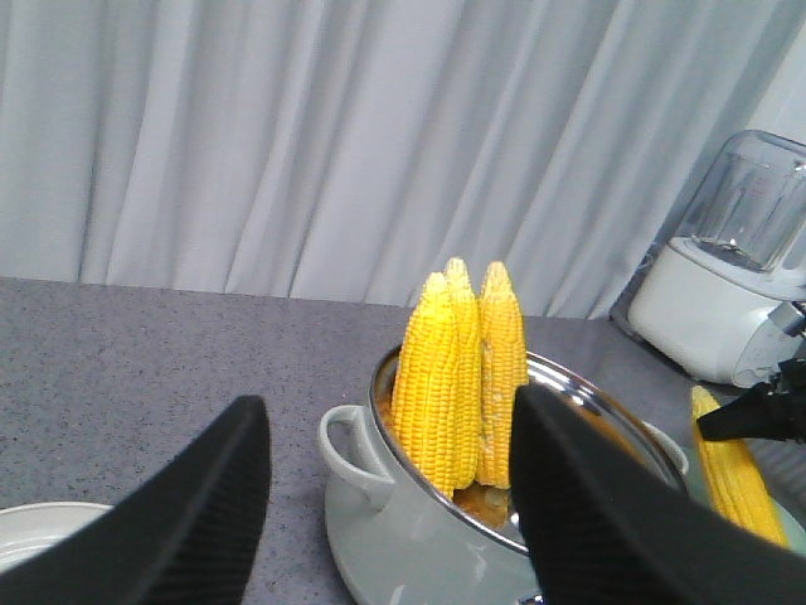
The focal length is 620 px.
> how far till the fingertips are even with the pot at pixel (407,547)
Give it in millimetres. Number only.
187
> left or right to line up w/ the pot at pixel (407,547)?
right
